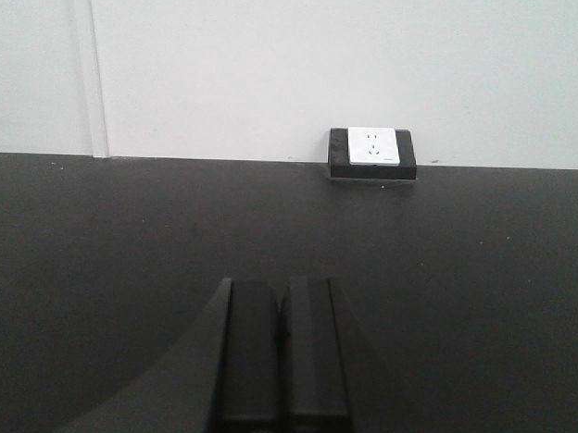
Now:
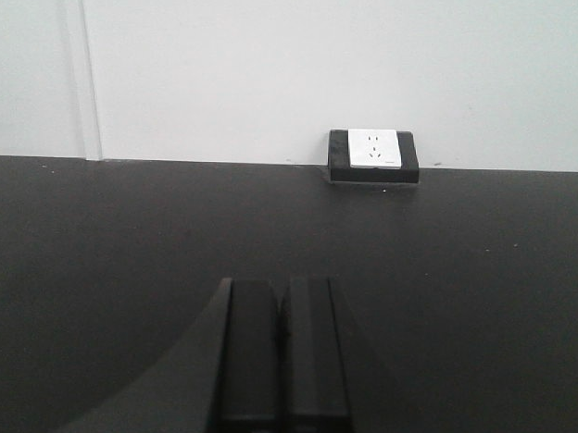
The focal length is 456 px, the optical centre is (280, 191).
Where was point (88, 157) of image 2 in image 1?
[95, 155]
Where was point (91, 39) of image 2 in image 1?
[98, 40]
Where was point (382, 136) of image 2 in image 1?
[380, 134]
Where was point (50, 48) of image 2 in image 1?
[58, 49]
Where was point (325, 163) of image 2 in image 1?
[325, 160]
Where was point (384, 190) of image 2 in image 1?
[383, 186]
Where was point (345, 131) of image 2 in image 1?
[345, 129]
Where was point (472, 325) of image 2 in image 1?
[464, 311]
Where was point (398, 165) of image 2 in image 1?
[397, 162]
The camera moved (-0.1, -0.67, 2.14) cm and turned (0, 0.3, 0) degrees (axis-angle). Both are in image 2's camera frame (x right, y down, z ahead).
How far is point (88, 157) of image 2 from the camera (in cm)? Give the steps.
Match in image 1: (95, 155)
Lens distortion: small
Without the rotation = (95, 155) rotated by (0, -0.3, 0) degrees = (92, 155)
Shift in x = 92 - 88 = 4 px, too small to triangulate
Depth ~ 82.6 cm
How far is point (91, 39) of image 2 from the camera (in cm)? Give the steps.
Match in image 1: (98, 40)
Lens distortion: small
Without the rotation = (98, 40) rotated by (0, -0.3, 0) degrees = (95, 40)
Shift in x = 95 - 91 = 4 px, too small to triangulate
Depth ~ 75.5 cm
